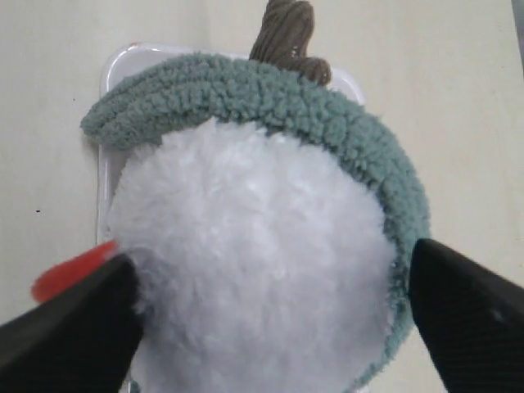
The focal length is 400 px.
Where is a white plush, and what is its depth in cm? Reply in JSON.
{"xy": [260, 251], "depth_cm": 10.2}
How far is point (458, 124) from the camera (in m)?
0.380
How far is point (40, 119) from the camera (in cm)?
25.1
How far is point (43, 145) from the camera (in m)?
0.250
